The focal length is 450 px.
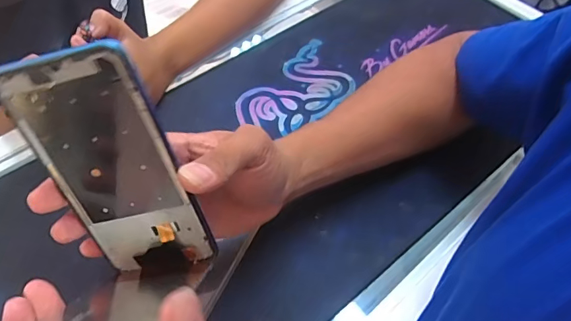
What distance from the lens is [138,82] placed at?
0.737 ft

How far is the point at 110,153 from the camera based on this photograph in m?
0.347

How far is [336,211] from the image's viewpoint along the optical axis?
16.93 inches

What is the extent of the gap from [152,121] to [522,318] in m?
0.228

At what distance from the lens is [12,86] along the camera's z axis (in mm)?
222

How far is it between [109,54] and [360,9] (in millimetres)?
474

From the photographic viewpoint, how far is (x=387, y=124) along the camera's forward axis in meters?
0.403

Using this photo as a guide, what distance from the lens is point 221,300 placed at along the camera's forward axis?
372 mm

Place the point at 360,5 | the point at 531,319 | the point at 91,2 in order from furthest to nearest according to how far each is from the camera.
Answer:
the point at 360,5 > the point at 91,2 > the point at 531,319

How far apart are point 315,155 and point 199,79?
20.8 cm

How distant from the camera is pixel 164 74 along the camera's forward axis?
476mm

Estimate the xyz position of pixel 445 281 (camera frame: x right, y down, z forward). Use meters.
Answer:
(0.115, 0.087, 0.331)

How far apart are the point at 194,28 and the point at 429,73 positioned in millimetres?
262

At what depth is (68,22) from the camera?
0.544m

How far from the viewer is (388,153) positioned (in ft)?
1.374

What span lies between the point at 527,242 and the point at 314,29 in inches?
15.49

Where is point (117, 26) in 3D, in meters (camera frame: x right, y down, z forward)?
(-0.162, -0.130, 0.418)

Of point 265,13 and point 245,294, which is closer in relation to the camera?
point 245,294

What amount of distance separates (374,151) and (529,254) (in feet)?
0.533

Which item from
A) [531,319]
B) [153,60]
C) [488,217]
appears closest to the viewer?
[531,319]

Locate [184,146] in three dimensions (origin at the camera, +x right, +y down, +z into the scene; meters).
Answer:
(-0.070, -0.010, 0.304)
